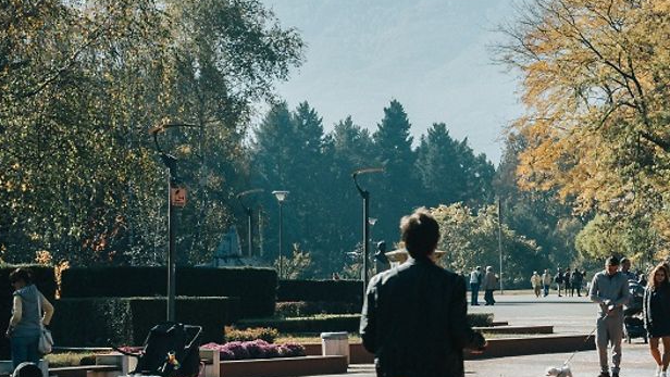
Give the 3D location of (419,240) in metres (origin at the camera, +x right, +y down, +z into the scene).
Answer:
(0.42, 0.26, 8.81)

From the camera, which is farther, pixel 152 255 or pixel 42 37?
pixel 152 255

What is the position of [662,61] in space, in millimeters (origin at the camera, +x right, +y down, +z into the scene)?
(10060, -3896, 53301)

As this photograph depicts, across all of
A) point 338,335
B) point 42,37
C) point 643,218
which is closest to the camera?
point 42,37

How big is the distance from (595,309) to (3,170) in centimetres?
4185

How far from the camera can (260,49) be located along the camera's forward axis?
235 ft

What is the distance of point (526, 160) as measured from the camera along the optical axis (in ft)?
197

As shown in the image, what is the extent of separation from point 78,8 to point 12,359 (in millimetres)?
5196

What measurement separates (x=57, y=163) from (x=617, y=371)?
8.43 m

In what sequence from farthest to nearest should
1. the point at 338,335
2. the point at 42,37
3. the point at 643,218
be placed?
1. the point at 643,218
2. the point at 338,335
3. the point at 42,37

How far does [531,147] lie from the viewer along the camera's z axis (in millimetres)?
68317

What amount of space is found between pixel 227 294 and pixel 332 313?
18.4 feet

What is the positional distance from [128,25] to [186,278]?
19414 mm

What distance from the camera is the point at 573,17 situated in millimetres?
56695

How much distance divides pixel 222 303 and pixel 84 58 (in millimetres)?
9722

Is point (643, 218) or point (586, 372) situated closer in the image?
point (586, 372)

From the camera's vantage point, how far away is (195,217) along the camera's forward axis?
74732 mm

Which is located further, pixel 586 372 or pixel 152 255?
pixel 152 255

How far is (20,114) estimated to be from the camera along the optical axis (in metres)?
24.0

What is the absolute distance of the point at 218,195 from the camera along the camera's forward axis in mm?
77152

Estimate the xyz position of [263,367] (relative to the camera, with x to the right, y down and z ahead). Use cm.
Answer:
(-112, 283, 2794)

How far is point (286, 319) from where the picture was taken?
129 ft

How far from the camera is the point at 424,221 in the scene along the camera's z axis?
879 centimetres
